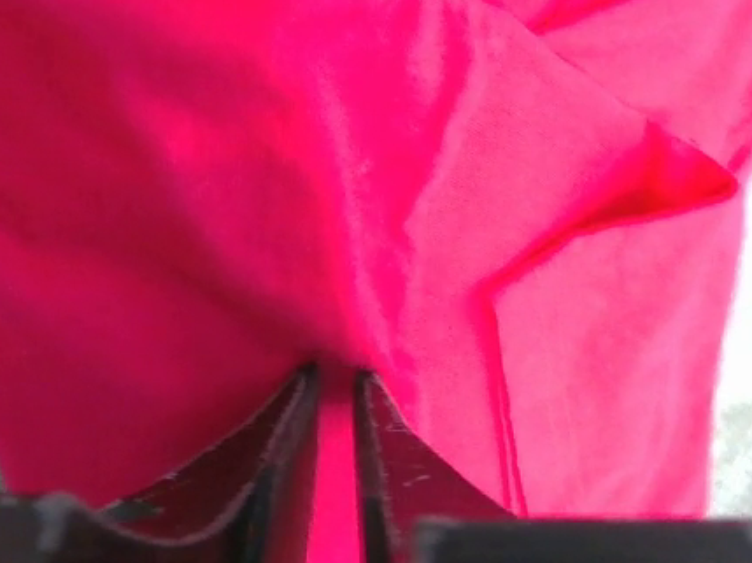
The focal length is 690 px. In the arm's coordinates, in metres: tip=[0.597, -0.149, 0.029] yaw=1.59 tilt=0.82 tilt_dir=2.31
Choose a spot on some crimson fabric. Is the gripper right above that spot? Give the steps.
Crimson fabric: at (197, 135)
Going straight down, the gripper lands at: (333, 384)
Gap right in the image ~ -0.026 m
Gap up in the image ~ 0.055 m
Image right, in the arm's axes = (cos(yaw), sin(yaw)) = (cos(1.59), sin(1.59)) = (-0.019, 1.000)
Image up, in the arm's axes = (-sin(yaw), cos(yaw)) = (-1.000, -0.019)
Move = gap right * image right + gap up * image up = -0.026 * (-0.019, 1.000) + 0.055 * (-1.000, -0.019) = (-0.055, -0.027) m
Target = tip + move = (0.597, -0.149) + (-0.055, -0.027) = (0.542, -0.176) m
Distance to move = sqrt((-0.055)**2 + (-0.027)**2) = 0.061 m
Lined up (within 0.02 m)? 0.061 >= 0.02, so no
